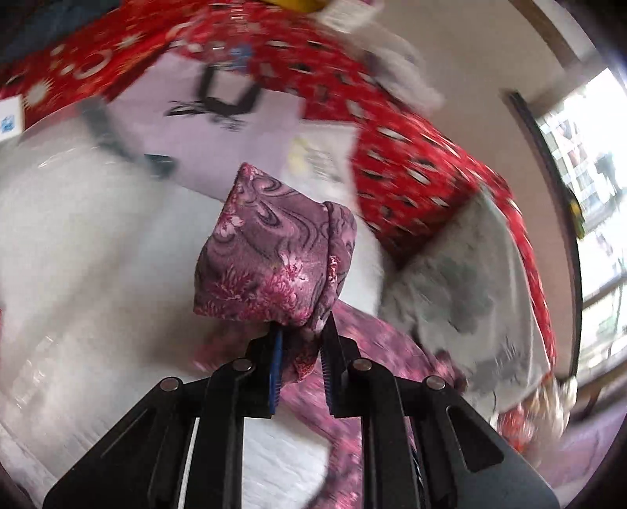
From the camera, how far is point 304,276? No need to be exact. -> 0.10 metres.
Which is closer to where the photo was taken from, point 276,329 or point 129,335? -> Point 276,329.
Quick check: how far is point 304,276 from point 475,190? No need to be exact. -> 0.48 metres.
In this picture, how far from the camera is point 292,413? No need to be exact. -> 0.18 metres.
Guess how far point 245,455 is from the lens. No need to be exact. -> 0.14 metres.
